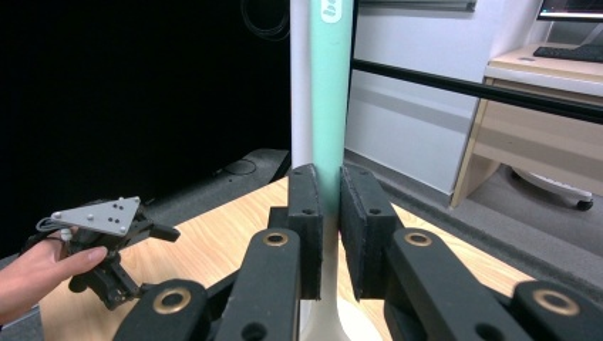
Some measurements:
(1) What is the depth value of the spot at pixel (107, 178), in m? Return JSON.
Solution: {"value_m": 1.43}
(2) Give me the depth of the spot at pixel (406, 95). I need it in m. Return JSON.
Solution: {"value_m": 1.57}
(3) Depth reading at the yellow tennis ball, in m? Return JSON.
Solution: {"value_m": null}
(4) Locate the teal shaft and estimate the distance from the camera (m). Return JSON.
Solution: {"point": [330, 93], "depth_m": 0.09}
